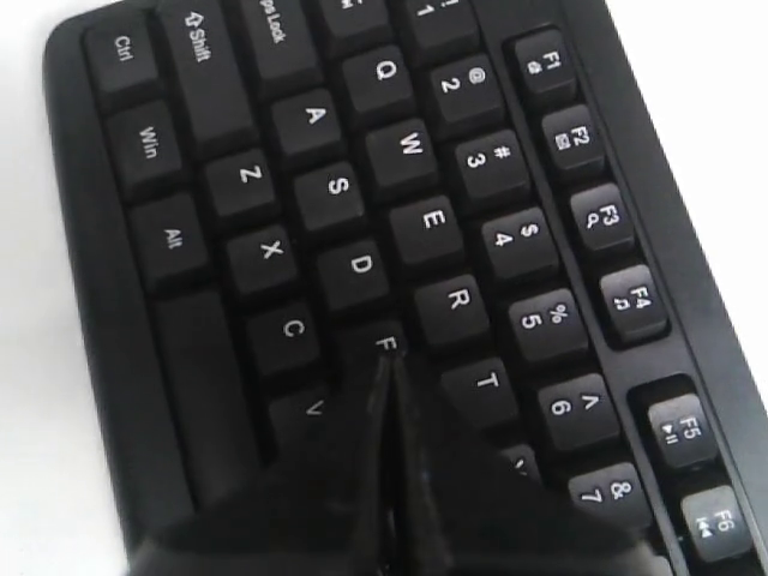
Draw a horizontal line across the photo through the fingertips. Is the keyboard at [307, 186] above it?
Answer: yes
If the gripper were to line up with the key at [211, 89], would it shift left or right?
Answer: left
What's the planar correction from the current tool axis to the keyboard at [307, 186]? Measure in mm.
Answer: left by 19 / up by 42
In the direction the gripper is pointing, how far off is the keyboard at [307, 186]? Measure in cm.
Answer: 3.6
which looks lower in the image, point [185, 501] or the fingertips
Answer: point [185, 501]
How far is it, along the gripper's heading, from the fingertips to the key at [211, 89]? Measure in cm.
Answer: 4.9
